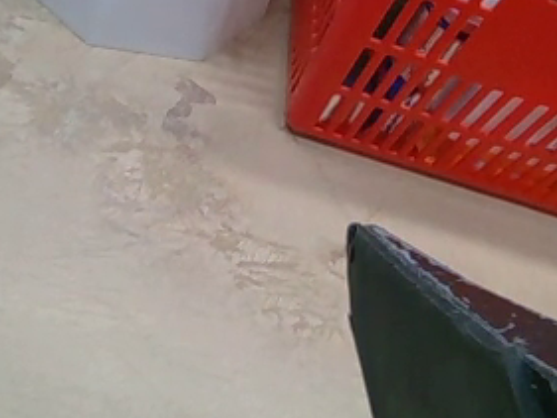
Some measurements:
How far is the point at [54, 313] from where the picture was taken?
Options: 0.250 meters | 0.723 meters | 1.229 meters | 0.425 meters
0.425 meters

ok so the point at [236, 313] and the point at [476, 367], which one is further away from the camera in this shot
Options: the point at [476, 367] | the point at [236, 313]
the point at [236, 313]

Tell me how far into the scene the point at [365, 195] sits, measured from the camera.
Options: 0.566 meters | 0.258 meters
0.566 meters

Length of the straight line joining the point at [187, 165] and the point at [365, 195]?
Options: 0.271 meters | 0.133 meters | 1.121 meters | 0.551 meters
0.133 meters

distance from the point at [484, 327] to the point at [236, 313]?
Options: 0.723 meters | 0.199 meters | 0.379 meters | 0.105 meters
0.379 meters

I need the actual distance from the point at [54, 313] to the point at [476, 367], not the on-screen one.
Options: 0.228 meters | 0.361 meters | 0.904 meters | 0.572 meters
0.361 meters

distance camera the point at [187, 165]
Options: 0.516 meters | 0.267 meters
0.516 meters

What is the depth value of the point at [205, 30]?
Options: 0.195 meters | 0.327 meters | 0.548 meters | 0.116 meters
0.548 meters

